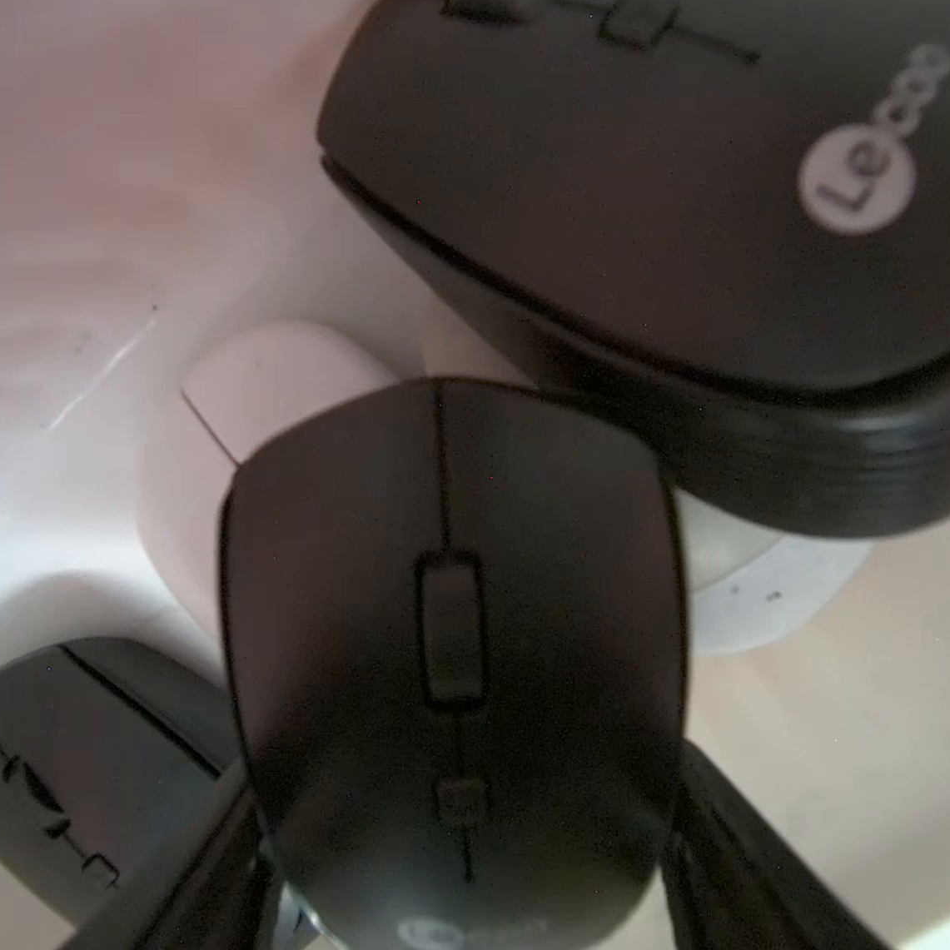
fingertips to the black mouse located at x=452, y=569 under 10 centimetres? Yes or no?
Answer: yes
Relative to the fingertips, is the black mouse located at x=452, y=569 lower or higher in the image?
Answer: higher
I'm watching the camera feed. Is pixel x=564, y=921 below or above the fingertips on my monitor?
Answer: below
